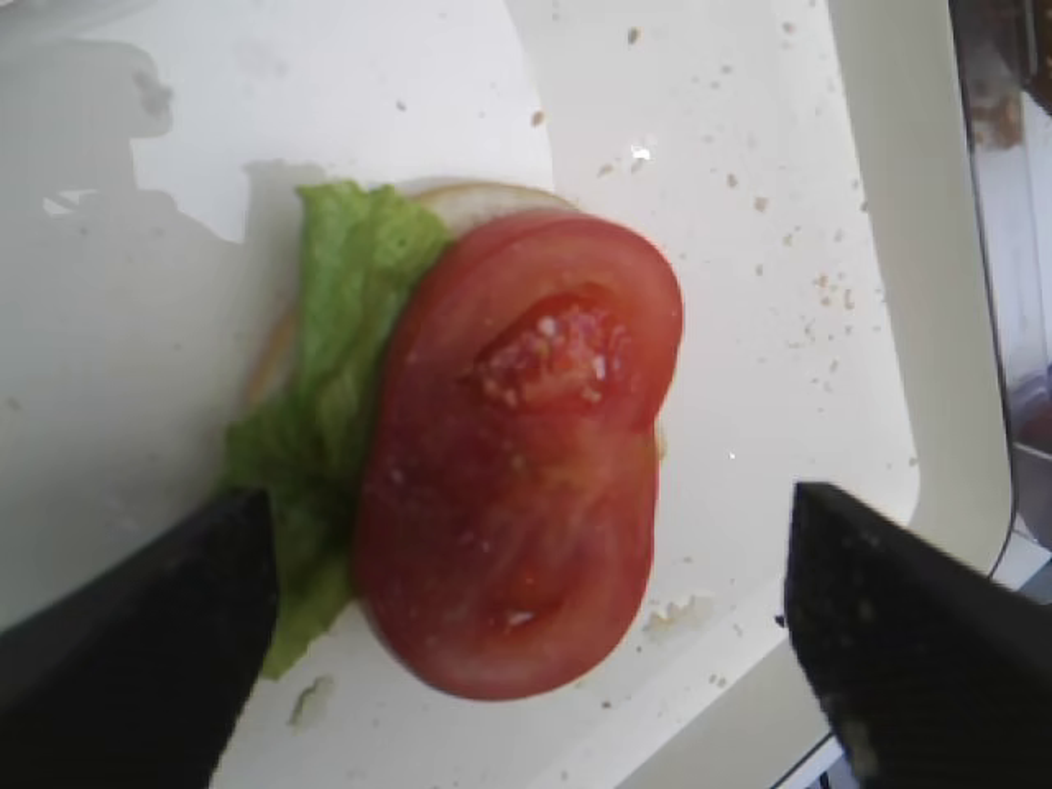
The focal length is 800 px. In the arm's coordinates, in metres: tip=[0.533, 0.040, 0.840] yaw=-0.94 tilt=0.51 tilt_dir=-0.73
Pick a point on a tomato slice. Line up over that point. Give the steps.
Tomato slice: at (505, 533)
Spot straight below the gripper: (472, 489)
Gap right in the picture ≈ 0.005 m
Gap up in the picture ≈ -0.010 m
Picture right, in the arm's axes = (cos(yaw), sin(yaw)) = (cos(-0.94), sin(-0.94)) = (0.590, -0.808)
Picture up, in the arm's axes = (-sin(yaw), cos(yaw)) = (0.808, 0.590)
Move = gap right · picture right + gap up · picture up = 0.005 · (0.590, -0.808) + (-0.010) · (0.808, 0.590) = (-0.005, -0.010) m
New position = tip + move = (0.533, 0.040) + (-0.005, -0.010) = (0.528, 0.030) m
Distance to move = √((-0.005)² + (-0.010)²) = 0.011 m
Lined up before the move (within 0.02 m)? 0.011 < 0.02, so yes
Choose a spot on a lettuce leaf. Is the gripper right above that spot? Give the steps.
Lettuce leaf: at (370, 242)
Spot straight below the gripper: (472, 489)
Gap right in the picture ≈ -0.015 m
Gap up in the picture ≈ 0.043 m
Picture right, in the arm's axes = (cos(yaw), sin(yaw)) = (cos(-0.94), sin(-0.94)) = (0.590, -0.808)
Picture up, in the arm's axes = (-sin(yaw), cos(yaw)) = (0.808, 0.590)
Move = gap right · picture right + gap up · picture up = -0.015 · (0.590, -0.808) + 0.043 · (0.808, 0.590) = (0.026, 0.037) m
New position = tip + move = (0.533, 0.040) + (0.026, 0.037) = (0.559, 0.077) m
Distance to move = √(0.026² + 0.037²) = 0.045 m
Lined up (within 0.02 m)? 0.045 ≥ 0.02, so no
